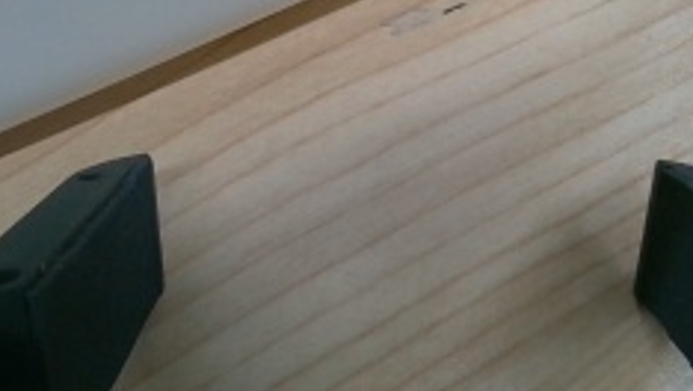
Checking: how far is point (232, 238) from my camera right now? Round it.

11 cm

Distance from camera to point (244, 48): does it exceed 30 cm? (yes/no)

no

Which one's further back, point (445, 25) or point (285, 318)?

point (445, 25)

